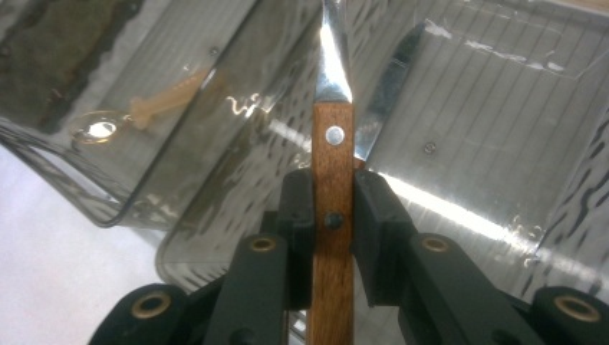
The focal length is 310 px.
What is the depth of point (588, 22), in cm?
19.5
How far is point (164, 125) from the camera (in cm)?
24.6
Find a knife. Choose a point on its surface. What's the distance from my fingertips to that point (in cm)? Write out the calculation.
Where the fingertips would meet: at (328, 190), depth: about 11.2 cm
Knife: at (385, 97), depth: about 20.9 cm
Forward = object depth - fingertip depth = 20.9 - 11.2 = 9.7 cm
Right of the fingertips: about 4.6 cm
Down from the fingertips: about -5.7 cm
Total distance = sqrt(forward^2 + right^2 + down^2) = sqrt(9.7^2 + 4.6^2 + (-5.7)^2) = 12.2 cm
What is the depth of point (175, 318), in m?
0.053
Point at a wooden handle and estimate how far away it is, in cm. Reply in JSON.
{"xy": [331, 312], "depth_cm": 8.4}
